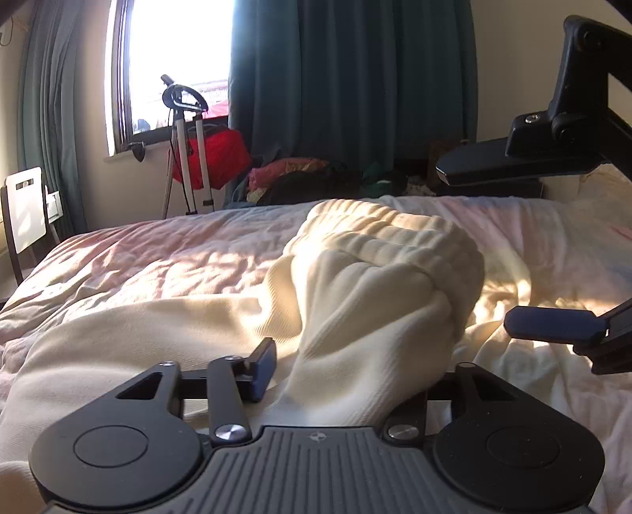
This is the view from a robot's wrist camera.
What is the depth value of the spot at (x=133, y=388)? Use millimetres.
75
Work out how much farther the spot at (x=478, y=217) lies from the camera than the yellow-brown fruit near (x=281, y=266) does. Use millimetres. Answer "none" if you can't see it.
none
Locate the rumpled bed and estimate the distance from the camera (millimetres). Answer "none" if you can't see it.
(x=158, y=257), 448 millimetres
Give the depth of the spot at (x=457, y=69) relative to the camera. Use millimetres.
1464
